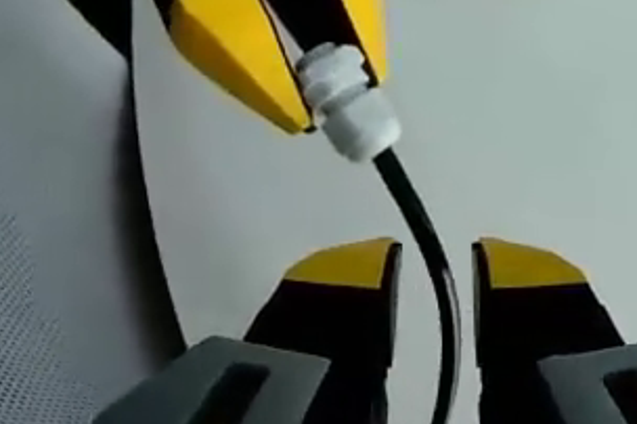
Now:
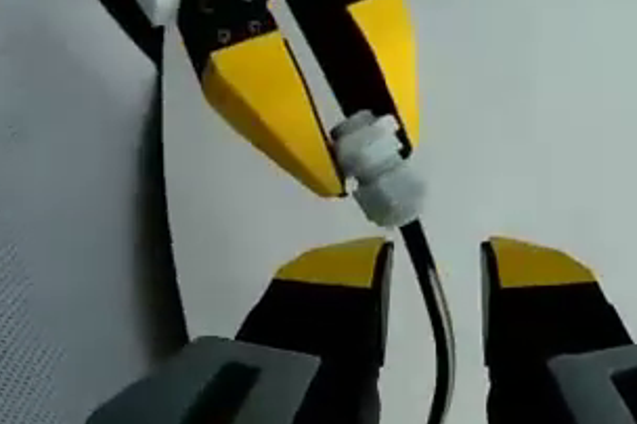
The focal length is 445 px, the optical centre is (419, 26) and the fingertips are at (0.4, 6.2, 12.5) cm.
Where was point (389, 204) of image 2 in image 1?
[355, 129]
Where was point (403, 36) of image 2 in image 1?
out of view
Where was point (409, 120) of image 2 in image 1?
[374, 53]
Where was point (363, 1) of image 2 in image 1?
out of view
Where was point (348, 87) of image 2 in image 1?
[312, 20]
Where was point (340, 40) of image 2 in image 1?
out of view
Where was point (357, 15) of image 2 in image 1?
out of view
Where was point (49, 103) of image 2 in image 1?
[21, 102]
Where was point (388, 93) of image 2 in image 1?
[351, 24]
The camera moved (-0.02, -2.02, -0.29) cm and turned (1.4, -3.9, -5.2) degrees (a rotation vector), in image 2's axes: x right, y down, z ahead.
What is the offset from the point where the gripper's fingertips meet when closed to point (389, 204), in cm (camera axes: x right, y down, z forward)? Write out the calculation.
Match in image 1: (355, 129)
Lens distortion: too large to triangulate
Estimated depth ≈ 11.6 cm
Right of the camera ≈ -0.8 cm
Down from the camera ≈ 4.9 cm
From the fingertips = (right, down, depth) - fingertips = (-0.8, 4.9, 11.6) - (0.4, 6.2, 12.5) = (-1.2, -1.3, -0.9) cm
Would the fingertips close on that exact spot? maybe
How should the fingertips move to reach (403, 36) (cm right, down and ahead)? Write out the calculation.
Match in image 1: out of view, so can't triangulate
Estimated depth ≈ 14.1 cm
Right of the camera = (x - centre x) * depth / focal length = (403 - 419) * 14.1 / 445 = -0.5 cm
Down from the camera = (y - centre y) * depth / focal length = (36 - 26) * 14.1 / 445 = 0.3 cm
From the fingertips = (right, down, depth) - fingertips = (-0.5, 0.3, 14.1) - (0.4, 6.2, 12.5) = (-0.9, -5.9, 1.6) cm
Would the fingertips close on that exact spot? no
